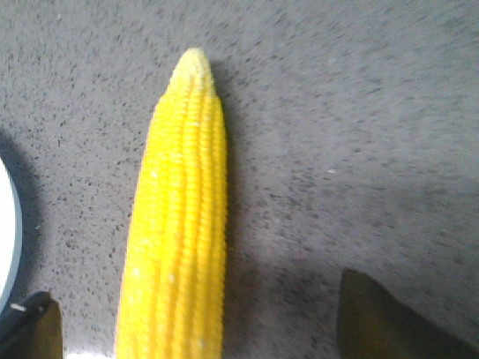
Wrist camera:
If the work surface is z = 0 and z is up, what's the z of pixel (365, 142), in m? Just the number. 0.000
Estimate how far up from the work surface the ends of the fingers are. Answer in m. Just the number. 0.120
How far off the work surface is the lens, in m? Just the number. 0.239
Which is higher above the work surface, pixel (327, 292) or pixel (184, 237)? pixel (184, 237)
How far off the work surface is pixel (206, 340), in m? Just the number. 0.034
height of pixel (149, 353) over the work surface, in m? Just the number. 0.044
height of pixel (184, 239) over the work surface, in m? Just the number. 0.043
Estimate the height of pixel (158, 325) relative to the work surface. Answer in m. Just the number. 0.044
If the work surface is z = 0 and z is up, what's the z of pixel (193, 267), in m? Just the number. 0.041
